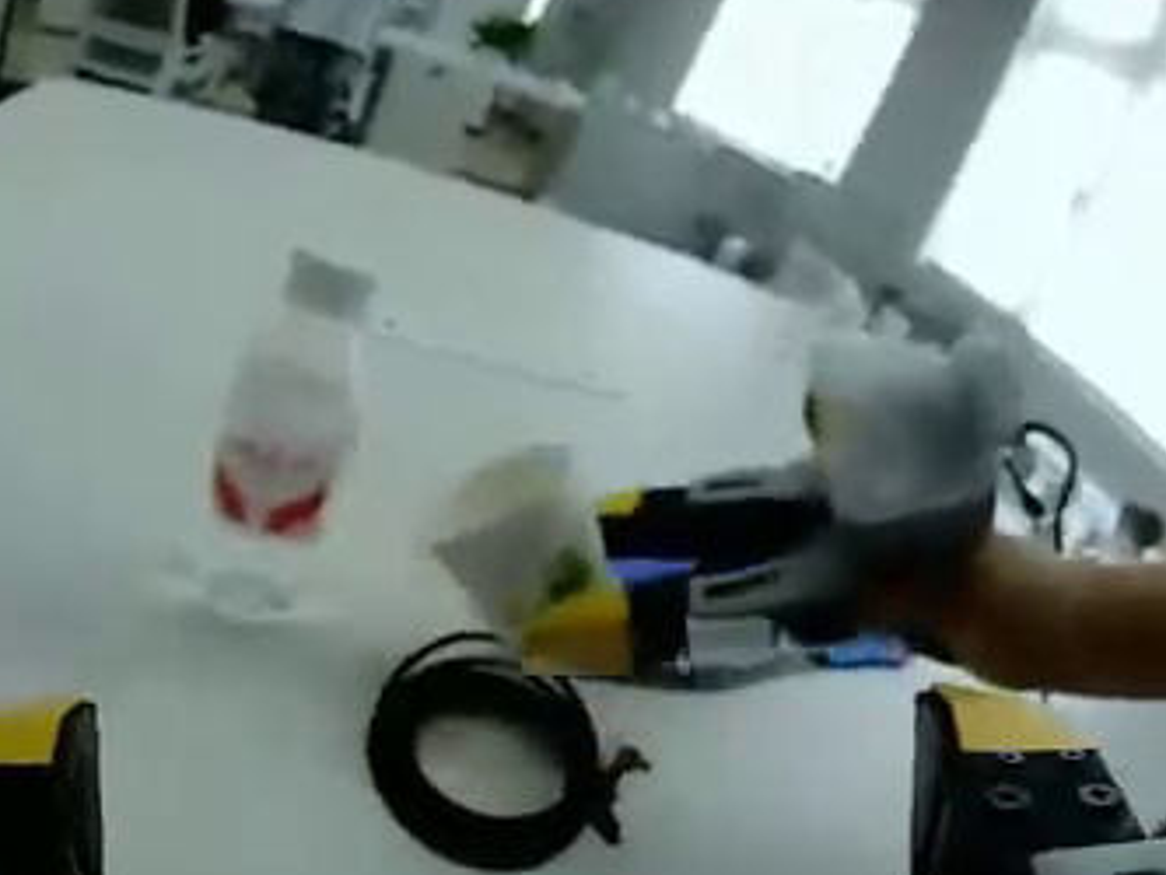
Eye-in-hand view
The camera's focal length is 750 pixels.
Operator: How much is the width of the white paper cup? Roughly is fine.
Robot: approximately 6 centimetres
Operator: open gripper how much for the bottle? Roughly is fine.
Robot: approximately 5 centimetres
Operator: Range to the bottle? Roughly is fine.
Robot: approximately 26 centimetres
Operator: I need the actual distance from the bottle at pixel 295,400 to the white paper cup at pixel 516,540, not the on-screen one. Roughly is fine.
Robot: approximately 10 centimetres
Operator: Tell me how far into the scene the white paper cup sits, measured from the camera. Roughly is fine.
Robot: approximately 27 centimetres
